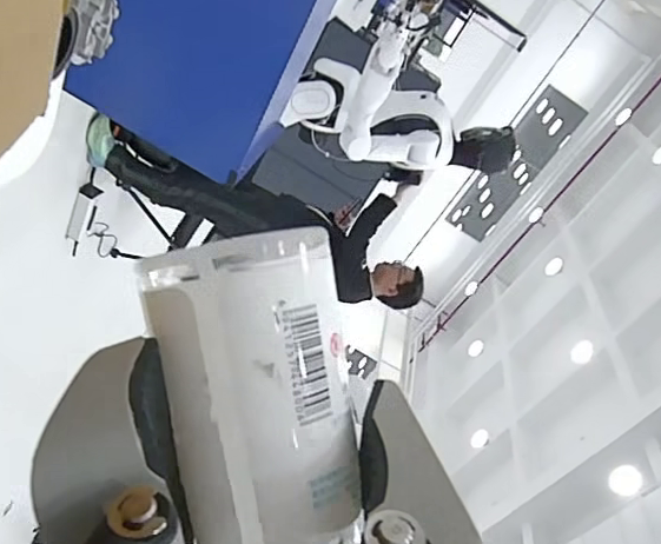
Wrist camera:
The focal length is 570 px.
- farther one between the point at 335,94 and the point at 630,416: the point at 630,416
- the point at 548,79 or the point at 317,87 in front: the point at 317,87
- distance from camera to the point at 478,216: 10.47 metres
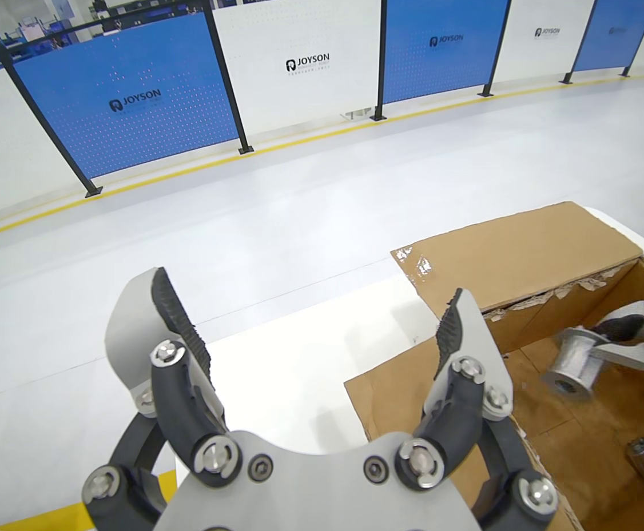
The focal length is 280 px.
- farther one between the point at 462,282 and the point at 585,73: the point at 585,73
- the point at 122,121 or the point at 588,196 in front: the point at 588,196
- distance from camera to the point at 59,124: 2.04 metres
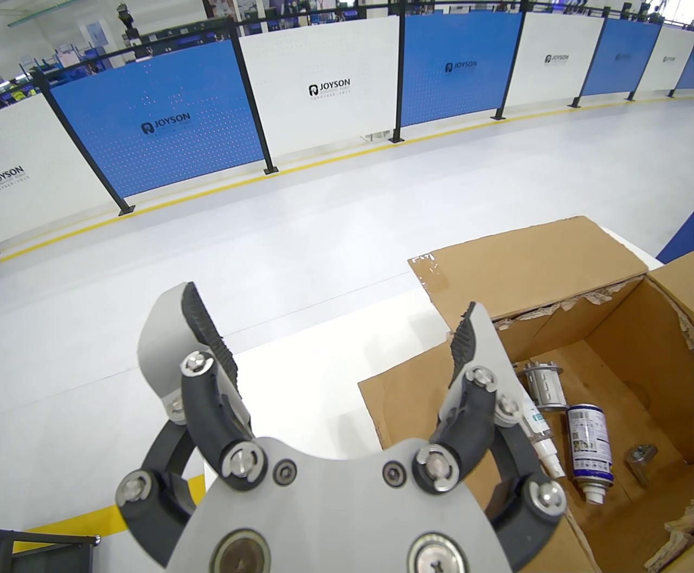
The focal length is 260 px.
- the point at 107,208 or the point at 411,201 in front: the point at 411,201
- distance from camera to the point at 383,29: 2.15 metres
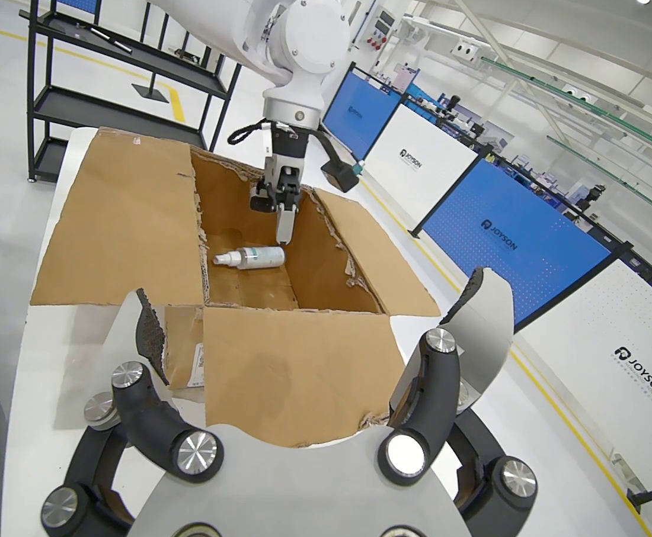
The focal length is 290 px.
- the point at 342,121 or the point at 588,506 in front: the point at 588,506
- distance from camera to the point at 556,450: 1.86 metres
